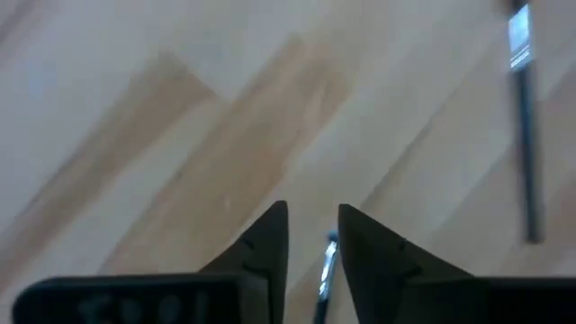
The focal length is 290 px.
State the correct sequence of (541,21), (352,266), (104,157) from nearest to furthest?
(352,266) < (104,157) < (541,21)

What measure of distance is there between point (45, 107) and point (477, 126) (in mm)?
223

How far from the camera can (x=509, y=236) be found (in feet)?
0.567

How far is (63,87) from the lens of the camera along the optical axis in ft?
0.442

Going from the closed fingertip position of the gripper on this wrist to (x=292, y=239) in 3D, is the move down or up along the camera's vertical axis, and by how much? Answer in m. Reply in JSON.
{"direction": "down", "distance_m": 0.021}

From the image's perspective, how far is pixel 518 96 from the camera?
166 mm

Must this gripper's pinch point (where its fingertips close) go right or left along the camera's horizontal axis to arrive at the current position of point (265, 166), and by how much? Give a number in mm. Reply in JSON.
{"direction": "left", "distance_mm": 23}

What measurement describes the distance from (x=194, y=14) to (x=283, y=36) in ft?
0.143

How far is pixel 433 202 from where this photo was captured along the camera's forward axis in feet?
0.539

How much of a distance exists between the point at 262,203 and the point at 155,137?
0.062m

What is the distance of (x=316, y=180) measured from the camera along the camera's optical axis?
15.4 cm

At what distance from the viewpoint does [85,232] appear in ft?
0.463

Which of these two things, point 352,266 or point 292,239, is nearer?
point 352,266

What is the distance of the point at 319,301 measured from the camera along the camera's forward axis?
16.0 cm

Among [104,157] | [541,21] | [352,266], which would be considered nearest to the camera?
[352,266]

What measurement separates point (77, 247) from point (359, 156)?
0.149 metres

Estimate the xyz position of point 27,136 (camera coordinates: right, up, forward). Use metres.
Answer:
(-0.123, 0.013, 0.135)

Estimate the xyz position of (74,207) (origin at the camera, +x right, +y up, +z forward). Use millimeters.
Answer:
(-105, -21, 140)

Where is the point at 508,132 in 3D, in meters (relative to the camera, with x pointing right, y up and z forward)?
(0.127, 0.018, 0.167)

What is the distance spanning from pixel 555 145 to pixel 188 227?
216 millimetres

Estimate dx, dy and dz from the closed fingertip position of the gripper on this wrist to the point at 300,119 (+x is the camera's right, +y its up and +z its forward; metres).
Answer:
(-0.005, 0.042, 0.041)

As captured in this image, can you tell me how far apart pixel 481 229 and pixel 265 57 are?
0.516 feet

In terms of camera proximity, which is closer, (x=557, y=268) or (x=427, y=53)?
(x=427, y=53)

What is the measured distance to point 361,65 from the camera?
15.2 centimetres

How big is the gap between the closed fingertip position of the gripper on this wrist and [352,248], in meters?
0.026

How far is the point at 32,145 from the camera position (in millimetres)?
135

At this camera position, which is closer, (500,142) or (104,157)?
(104,157)
